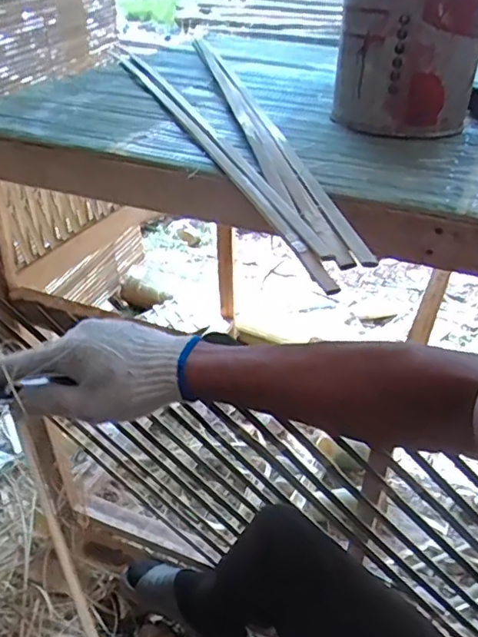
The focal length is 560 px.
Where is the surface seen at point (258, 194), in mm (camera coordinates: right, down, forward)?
(19, -116, 542)

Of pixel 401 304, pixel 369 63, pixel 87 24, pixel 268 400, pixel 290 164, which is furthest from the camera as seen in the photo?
pixel 401 304

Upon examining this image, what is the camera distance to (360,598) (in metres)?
0.571

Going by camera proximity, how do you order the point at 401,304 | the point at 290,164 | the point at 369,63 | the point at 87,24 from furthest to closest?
the point at 401,304, the point at 87,24, the point at 369,63, the point at 290,164

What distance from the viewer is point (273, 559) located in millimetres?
621

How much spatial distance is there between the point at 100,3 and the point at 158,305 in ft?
2.595

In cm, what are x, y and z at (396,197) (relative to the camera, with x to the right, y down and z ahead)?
(14.8, -11.3, 53.8)

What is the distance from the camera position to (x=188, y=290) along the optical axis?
1790 millimetres

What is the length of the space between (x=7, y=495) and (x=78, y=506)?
0.776 feet

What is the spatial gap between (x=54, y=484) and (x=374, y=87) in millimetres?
894

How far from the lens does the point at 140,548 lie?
1056 mm

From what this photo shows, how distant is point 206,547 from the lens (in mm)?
966

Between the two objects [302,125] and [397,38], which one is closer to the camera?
[397,38]

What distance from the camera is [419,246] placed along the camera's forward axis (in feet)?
1.777

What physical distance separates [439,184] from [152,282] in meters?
1.366

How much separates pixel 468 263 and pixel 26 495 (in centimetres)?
105.7

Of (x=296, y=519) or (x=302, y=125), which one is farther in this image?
(x=302, y=125)

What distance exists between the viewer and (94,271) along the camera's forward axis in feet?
5.723

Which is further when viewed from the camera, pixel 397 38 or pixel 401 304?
pixel 401 304

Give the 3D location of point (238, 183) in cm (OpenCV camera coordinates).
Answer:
(0.0, -13.2, 57.2)

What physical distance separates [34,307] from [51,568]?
0.540 m

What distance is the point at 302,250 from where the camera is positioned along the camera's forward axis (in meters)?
0.456

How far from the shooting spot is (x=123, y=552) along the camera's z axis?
1.062 meters
